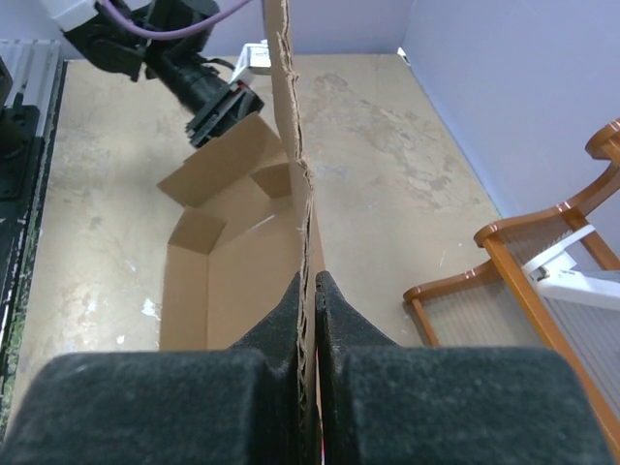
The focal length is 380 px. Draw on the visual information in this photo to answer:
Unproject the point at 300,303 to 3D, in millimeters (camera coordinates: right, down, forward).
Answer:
(-4, 19, 108)

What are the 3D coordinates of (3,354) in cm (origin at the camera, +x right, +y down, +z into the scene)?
(-35.4, 13.2, 42.4)

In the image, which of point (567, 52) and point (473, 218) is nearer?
point (567, 52)

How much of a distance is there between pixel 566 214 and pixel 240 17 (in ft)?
2.30

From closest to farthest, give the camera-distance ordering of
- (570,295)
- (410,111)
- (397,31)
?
(570,295)
(410,111)
(397,31)

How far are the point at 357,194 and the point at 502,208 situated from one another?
25.3 centimetres

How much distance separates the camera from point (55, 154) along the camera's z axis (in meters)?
0.59

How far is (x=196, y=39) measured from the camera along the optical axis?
1.468 feet

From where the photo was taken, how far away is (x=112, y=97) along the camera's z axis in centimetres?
68.3

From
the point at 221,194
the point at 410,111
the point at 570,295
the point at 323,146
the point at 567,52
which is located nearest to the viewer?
the point at 570,295

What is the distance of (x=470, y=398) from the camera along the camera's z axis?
0.102 feet

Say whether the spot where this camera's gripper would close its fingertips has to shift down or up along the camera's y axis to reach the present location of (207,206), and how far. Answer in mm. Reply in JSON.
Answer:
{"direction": "up", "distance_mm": 53}

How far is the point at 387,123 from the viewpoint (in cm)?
74.1

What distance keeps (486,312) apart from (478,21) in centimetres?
50.4

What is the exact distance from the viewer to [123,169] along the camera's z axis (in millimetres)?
596

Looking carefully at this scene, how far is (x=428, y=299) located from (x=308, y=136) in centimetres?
35.9

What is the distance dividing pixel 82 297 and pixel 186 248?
0.507 feet

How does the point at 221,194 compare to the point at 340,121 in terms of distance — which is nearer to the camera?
the point at 221,194

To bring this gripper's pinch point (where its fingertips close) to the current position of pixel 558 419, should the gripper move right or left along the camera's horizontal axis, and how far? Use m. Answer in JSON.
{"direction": "right", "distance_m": 0.021}

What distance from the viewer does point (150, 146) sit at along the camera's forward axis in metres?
0.63

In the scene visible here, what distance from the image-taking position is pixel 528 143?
0.59 meters

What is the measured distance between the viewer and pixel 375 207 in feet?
2.03

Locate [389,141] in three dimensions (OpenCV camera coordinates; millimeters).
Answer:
(138, -179, 713)

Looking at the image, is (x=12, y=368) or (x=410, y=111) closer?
(x=12, y=368)

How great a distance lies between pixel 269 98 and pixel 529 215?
52.1 centimetres

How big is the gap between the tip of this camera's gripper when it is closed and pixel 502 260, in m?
0.31

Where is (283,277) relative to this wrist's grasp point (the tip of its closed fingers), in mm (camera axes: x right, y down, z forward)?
(-33, 25, 241)
